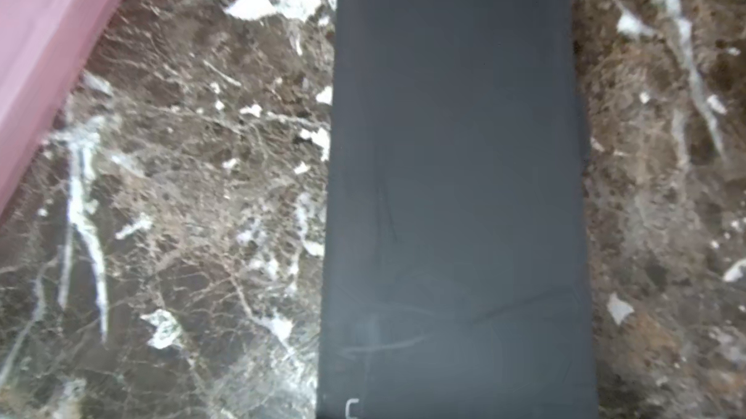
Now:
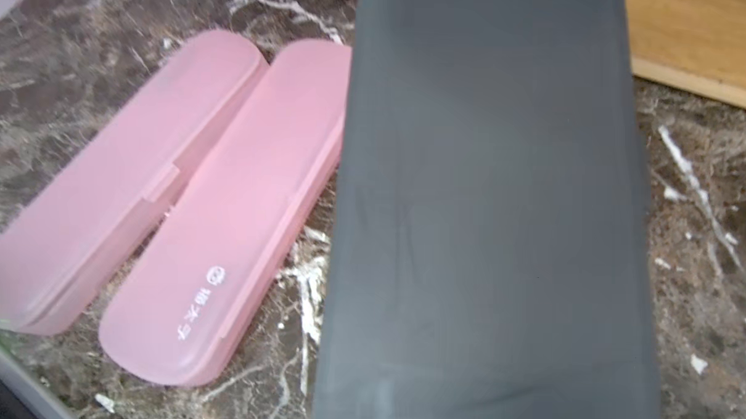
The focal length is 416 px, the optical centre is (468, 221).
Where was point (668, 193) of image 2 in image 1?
[625, 24]
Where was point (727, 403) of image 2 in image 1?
[654, 375]
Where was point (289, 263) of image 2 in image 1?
[60, 124]
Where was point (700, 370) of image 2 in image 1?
[619, 319]
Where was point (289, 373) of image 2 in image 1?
[47, 278]
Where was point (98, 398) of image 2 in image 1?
out of view
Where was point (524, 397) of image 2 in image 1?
moved
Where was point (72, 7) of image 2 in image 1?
out of view
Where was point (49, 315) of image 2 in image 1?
out of view
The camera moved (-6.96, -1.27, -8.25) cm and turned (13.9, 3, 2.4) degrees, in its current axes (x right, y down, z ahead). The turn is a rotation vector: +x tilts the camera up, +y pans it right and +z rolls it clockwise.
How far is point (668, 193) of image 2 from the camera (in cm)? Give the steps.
Same point in image 1: (625, 24)
Lens distortion: small, but non-square pixels can throw off triangulation
Estimated depth ≈ 23.1 cm
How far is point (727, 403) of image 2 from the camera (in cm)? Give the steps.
Same point in image 1: (654, 375)
Lens distortion: small, but non-square pixels can throw off triangulation
Estimated depth ≈ 18.7 cm
